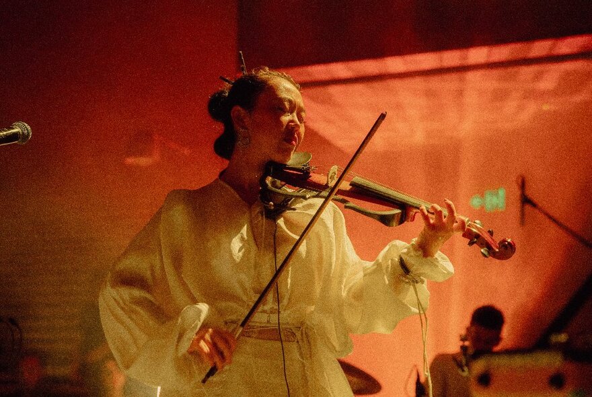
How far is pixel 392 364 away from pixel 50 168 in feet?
5.84

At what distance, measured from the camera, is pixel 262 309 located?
4.47 ft

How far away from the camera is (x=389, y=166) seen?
232 centimetres

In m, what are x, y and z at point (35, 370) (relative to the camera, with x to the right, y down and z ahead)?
(-1.16, 0.77, 2.20)

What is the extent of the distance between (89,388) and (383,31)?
2145mm

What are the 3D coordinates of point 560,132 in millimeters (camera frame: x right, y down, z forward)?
(1149, -286, 2146)

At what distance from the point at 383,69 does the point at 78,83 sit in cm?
143

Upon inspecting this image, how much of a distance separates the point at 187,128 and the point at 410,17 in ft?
3.96

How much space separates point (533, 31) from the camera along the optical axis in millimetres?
2189

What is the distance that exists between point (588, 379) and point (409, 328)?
0.78m

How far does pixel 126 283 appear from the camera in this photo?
1.37 meters

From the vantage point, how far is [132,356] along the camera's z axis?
1.29 meters

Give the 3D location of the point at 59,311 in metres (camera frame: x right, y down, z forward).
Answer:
(-1.07, 0.51, 2.22)

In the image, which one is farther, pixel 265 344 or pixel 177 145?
pixel 177 145

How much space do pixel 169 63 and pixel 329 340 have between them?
1643mm

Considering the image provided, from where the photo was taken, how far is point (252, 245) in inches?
55.5

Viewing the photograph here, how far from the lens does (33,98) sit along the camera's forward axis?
222 centimetres

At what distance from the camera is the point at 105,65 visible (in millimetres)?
2318

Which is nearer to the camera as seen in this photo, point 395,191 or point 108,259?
point 395,191

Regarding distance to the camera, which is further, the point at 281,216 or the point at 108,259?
the point at 108,259

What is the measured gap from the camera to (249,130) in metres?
1.56
